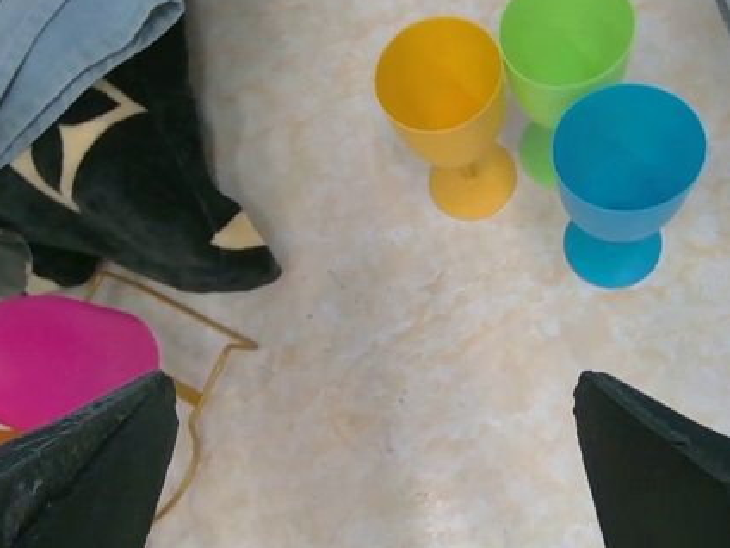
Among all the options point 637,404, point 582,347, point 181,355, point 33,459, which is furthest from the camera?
point 181,355

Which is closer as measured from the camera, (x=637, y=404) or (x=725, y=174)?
(x=637, y=404)

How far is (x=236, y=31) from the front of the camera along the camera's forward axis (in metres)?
0.69

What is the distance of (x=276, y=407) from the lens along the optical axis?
0.57 m

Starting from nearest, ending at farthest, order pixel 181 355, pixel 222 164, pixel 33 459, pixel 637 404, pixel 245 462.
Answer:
pixel 33 459
pixel 637 404
pixel 245 462
pixel 181 355
pixel 222 164

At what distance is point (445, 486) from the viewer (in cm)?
51.6

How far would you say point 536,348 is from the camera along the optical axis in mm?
525

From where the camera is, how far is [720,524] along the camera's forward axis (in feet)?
0.28

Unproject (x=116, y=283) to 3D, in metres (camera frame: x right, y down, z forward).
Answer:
(-0.236, 0.009, 0.651)

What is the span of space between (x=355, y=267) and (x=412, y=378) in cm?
10.9

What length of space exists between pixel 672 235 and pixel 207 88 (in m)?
0.46

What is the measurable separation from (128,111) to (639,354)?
0.44 meters

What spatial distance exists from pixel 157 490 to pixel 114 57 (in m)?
0.45

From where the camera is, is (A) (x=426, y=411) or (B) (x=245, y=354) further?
(B) (x=245, y=354)

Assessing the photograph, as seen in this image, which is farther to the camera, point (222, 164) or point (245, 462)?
point (222, 164)

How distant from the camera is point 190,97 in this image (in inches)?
23.48

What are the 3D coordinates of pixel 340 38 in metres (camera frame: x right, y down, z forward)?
(-0.024, -0.226, 0.657)

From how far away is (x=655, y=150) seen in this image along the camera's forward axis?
0.42m

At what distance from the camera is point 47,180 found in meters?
0.54

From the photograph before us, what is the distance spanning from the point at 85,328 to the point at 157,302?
26.2 centimetres

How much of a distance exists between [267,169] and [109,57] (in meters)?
0.17

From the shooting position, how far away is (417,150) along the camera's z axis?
457 millimetres

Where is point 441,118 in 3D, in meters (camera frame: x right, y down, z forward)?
(0.056, -0.114, 0.494)
